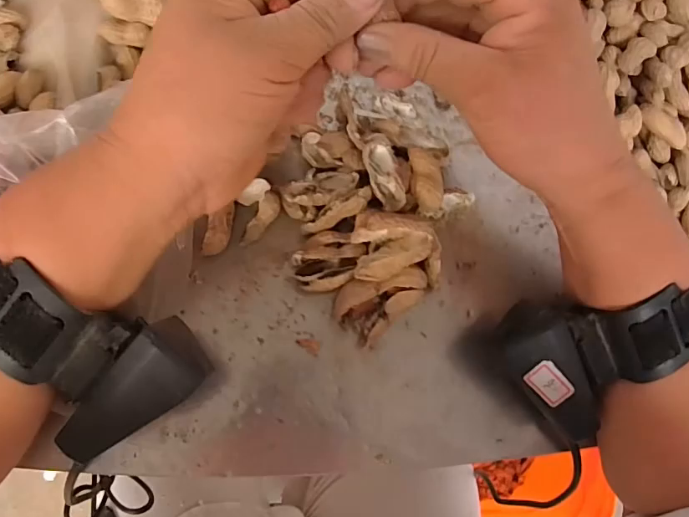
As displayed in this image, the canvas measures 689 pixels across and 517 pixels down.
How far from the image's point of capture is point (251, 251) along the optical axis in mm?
242

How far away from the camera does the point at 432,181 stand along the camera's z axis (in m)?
0.237

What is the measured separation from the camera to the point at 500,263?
259 mm

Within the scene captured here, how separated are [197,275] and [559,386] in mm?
174

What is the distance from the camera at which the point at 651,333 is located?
18.3 centimetres

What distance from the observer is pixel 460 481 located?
48.9 centimetres

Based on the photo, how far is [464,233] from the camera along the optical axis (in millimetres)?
260

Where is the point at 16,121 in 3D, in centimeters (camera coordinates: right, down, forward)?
(-14.5, -6.7, 19.1)

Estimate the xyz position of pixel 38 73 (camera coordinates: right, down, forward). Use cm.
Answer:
(-16.1, -10.5, 22.8)

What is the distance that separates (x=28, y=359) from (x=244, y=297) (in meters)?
0.107

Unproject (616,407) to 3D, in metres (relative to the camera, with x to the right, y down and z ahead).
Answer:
(0.132, 0.067, 0.213)

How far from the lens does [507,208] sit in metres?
0.271

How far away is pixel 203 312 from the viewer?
0.231m

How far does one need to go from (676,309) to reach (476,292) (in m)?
0.103

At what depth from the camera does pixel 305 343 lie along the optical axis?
0.233 meters
